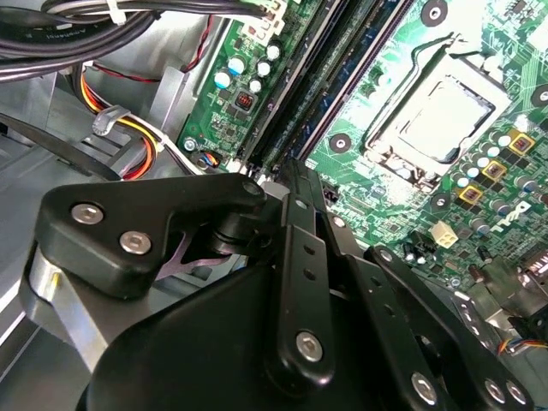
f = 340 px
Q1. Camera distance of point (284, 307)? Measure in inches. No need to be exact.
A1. 3 in

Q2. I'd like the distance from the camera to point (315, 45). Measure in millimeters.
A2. 159 mm

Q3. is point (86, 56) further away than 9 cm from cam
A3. yes

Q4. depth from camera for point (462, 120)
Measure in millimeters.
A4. 177 mm

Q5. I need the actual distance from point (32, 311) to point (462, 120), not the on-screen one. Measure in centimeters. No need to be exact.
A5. 20 cm

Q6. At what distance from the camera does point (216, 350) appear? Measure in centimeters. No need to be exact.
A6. 6 cm

